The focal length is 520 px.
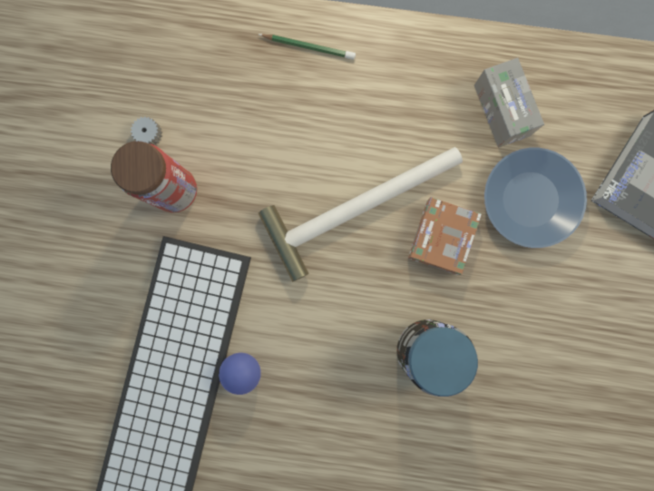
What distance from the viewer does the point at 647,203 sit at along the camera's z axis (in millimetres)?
708

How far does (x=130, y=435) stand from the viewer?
2.347ft

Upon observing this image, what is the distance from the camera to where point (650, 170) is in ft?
2.34

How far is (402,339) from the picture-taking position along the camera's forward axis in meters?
0.69

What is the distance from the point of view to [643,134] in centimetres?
71.7

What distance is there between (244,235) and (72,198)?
0.859 feet

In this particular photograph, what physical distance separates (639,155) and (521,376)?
1.142 feet

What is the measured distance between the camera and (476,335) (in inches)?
28.77

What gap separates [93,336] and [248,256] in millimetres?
253

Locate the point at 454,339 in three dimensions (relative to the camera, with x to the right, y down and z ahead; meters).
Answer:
(0.153, 0.113, 0.615)

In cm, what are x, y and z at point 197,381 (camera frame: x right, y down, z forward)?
(-18.2, 19.1, 71.9)

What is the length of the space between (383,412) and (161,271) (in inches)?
14.71

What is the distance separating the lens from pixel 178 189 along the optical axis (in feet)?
2.22

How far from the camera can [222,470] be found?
724mm

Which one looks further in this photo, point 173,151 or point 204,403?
point 173,151

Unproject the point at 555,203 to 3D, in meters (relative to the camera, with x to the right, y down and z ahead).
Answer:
(0.329, -0.060, 0.740)

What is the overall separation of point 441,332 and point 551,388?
230mm

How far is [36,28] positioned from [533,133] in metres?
0.76

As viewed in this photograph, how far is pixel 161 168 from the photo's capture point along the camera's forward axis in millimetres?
616
